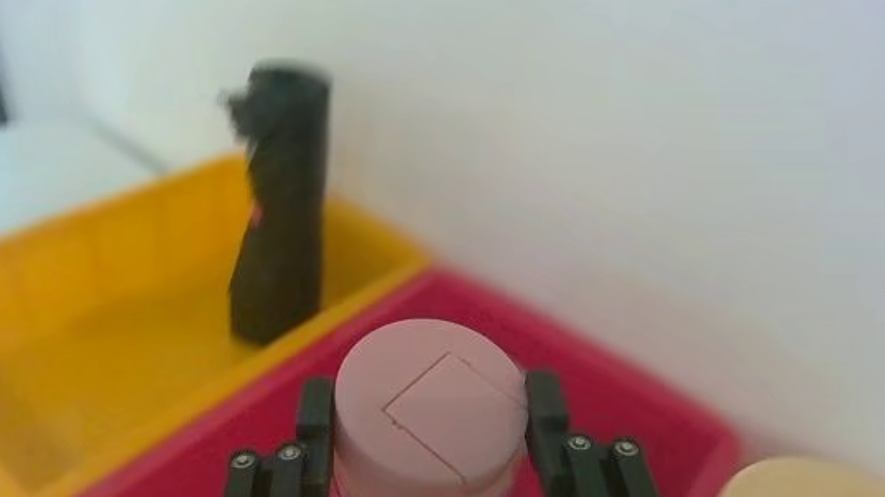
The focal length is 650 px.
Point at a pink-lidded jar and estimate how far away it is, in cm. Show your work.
Location: (428, 394)
Opposite edges: (336, 432), (523, 432)
Apparent span = 523 - 336 = 187 px
Real span ~ 4.6 cm
Distance from the camera = focal length * real span / apparent span = 650 * 4.6 / 187 = 16.0 cm
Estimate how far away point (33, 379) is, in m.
0.352
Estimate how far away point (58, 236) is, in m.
0.358
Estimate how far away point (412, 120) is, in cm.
34.4
